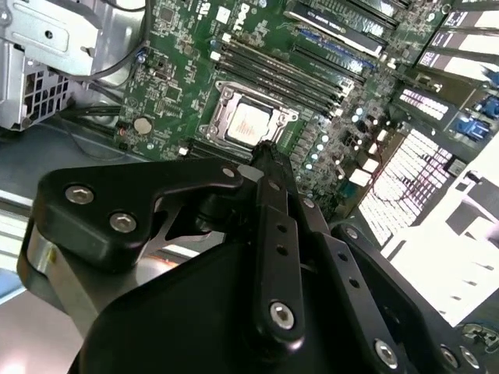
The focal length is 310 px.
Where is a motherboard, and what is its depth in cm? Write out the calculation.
Location: (304, 74)
Edges: (151, 32), (386, 110)
Size in pixels = √((386 - 151)² + (110 - 32)²) = 248 px
Real size ≈ 27.8 cm
Distance = focal length · real size / size in pixels = 310 · 27.8 / 248 = 34.8 cm
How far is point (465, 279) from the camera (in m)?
0.53
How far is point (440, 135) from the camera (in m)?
0.29
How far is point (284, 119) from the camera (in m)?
0.36
